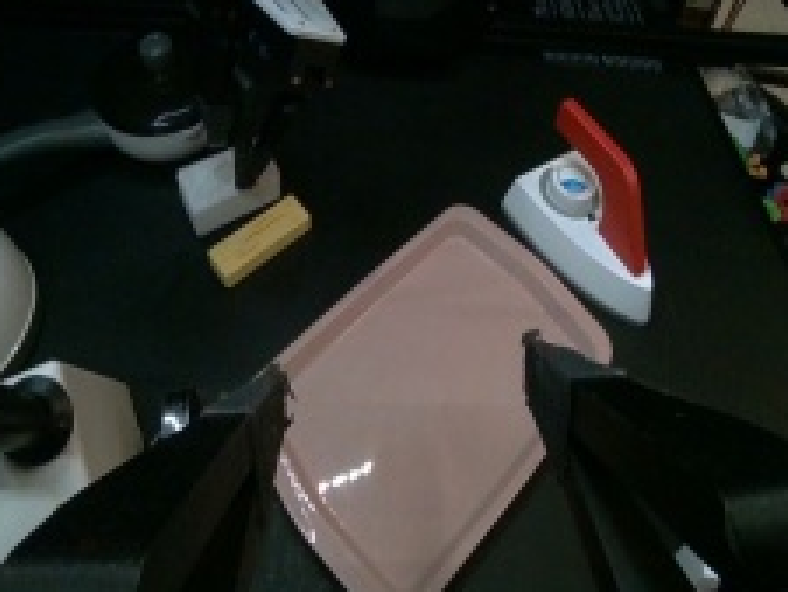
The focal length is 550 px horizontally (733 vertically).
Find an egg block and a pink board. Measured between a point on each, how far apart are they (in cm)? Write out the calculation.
Egg block: at (257, 243), depth ≈ 41.5 cm
Pink board: at (439, 331), depth ≈ 39.0 cm
Gap across the image ≈ 14.4 cm
Depth gap = 41.5 − 39.0 = 2.5 cm
Total distance = √(gap across the image² + depth gap²) = √(14.4² + 2.5²) = 14.6 cm
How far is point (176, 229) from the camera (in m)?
0.431
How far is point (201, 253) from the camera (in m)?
0.420
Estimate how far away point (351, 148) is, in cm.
48.6
